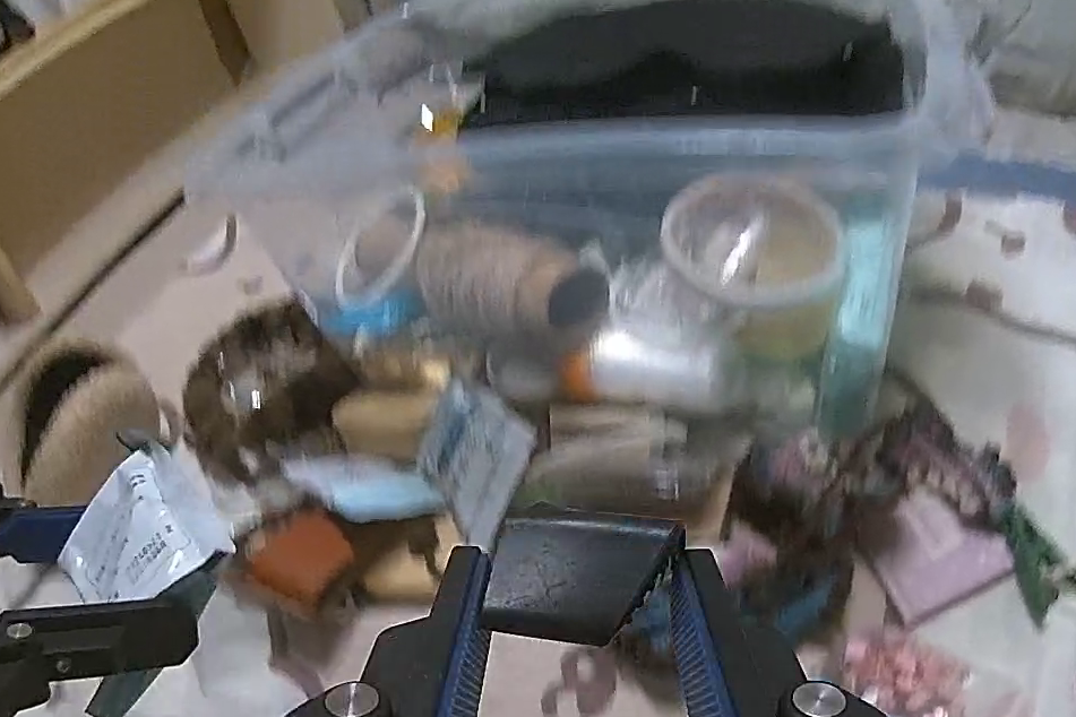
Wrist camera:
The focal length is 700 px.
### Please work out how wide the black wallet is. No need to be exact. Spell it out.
twenty-seven millimetres

